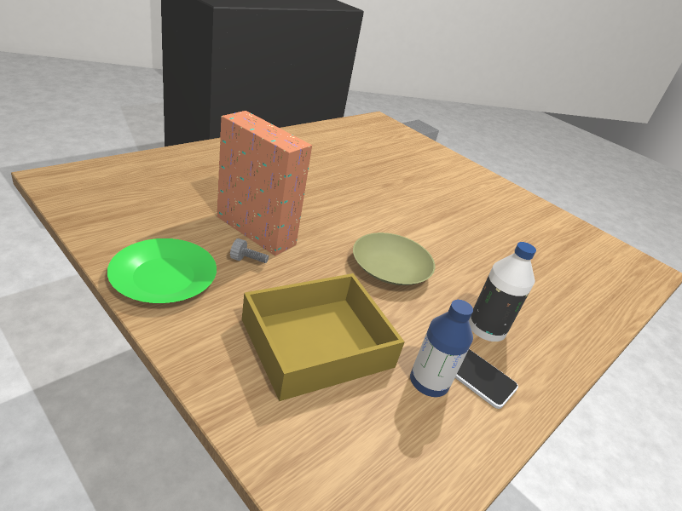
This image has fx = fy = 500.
<question>Ranking the plate at pixel (x=161, y=270) and the bottle at pixel (x=443, y=350) by distance from the camera, which comes out farther?</question>
<answer>The plate</answer>
<question>Ranking the bolt at pixel (x=242, y=251) and the spot at (x=141, y=156) by distance from the camera, which comes out farther?</question>
<answer>The spot at (x=141, y=156)</answer>
<question>Ranking the spot at (x=493, y=371) and the bowl at pixel (x=393, y=259) by distance from the camera, which comes out farther?</question>
<answer>The bowl at pixel (x=393, y=259)</answer>
<question>Ranking the spot at (x=279, y=247) and the spot at (x=309, y=37) by distance from the camera, which comes out farther?</question>
<answer>The spot at (x=309, y=37)</answer>
<question>Ranking the spot at (x=451, y=340) and the spot at (x=391, y=288) by distance from the camera, which comes out farther?</question>
<answer>The spot at (x=391, y=288)</answer>
<question>Say whether the spot at (x=314, y=157) is located less than 70cm from the camera that shot this. True or false?</question>
<answer>False</answer>
<question>How much distance lies between the bowl at pixel (x=393, y=259) and the plate at pixel (x=161, y=270), point to point? [centimeters]</question>
<answer>Roughly 43.5cm</answer>
